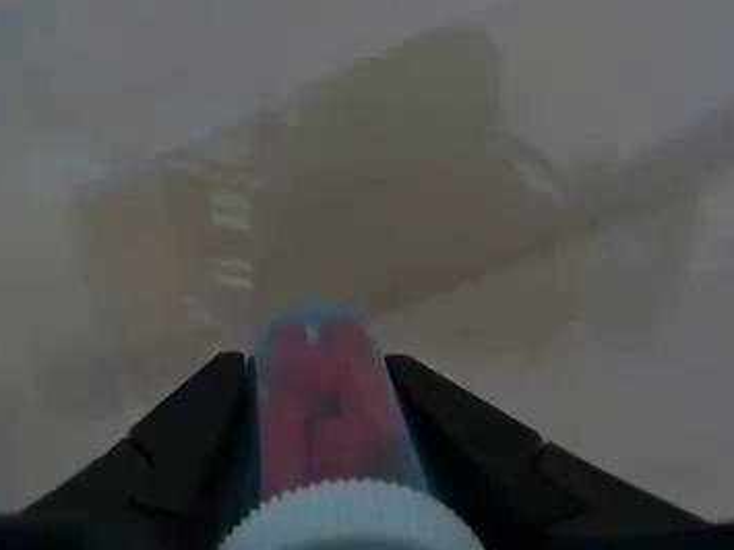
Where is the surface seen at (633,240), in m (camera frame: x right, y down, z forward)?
(0.049, -0.006, 0.136)

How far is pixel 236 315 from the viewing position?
0.455ft

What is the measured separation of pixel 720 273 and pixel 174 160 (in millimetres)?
107

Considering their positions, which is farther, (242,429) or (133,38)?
(133,38)

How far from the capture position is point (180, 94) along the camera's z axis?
126 mm

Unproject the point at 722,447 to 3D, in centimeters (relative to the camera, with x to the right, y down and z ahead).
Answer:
(7.1, 3.5, 14.8)

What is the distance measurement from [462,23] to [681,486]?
0.344 ft

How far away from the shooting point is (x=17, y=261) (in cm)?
13.4

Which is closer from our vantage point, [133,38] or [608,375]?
[133,38]

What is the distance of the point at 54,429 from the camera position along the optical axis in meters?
0.146

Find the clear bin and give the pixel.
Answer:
(7, 205)

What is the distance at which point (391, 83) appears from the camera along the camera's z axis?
12.6cm

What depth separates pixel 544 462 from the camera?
0.241 ft

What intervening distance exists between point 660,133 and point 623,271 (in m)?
0.026

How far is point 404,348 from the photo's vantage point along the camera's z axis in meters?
0.141

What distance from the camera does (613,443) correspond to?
5.82 inches

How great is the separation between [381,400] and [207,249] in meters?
0.065

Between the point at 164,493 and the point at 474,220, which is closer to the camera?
the point at 164,493
